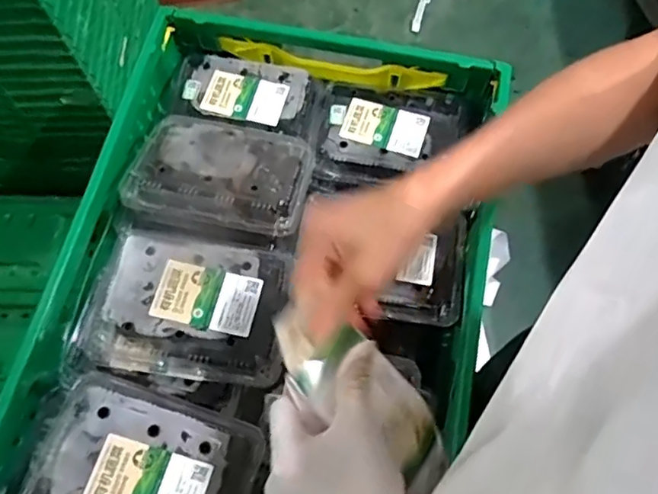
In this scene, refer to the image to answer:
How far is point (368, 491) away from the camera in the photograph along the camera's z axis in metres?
0.32

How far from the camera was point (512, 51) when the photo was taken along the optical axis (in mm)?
1595

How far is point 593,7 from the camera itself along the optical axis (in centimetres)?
155.5

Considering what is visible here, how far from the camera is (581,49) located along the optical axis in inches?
62.67

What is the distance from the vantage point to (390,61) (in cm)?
63.8

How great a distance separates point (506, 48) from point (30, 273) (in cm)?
130.3

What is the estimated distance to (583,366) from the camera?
18.8 cm

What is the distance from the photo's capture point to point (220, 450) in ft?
1.53

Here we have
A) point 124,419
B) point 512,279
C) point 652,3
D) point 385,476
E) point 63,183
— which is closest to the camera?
point 385,476

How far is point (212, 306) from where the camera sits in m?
0.51

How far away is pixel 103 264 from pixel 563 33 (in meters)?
1.45

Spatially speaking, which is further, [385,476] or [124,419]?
[124,419]

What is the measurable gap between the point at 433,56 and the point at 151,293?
375 mm

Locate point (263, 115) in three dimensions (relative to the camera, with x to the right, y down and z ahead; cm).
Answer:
(-7.2, -14.3, 63.6)

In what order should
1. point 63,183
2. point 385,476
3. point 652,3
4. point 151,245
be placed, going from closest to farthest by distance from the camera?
point 385,476, point 151,245, point 63,183, point 652,3

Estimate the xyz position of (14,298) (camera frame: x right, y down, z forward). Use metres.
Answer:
(-0.571, 0.093, 1.062)

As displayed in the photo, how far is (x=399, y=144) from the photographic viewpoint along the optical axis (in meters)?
0.62

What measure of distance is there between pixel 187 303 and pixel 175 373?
0.07 meters

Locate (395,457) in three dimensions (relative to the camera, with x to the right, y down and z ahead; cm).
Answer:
(4.0, 12.7, 35.2)

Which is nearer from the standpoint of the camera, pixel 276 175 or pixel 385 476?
pixel 385 476

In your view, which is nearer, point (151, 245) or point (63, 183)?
point (151, 245)

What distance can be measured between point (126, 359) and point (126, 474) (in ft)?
0.36

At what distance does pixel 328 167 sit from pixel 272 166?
71 mm
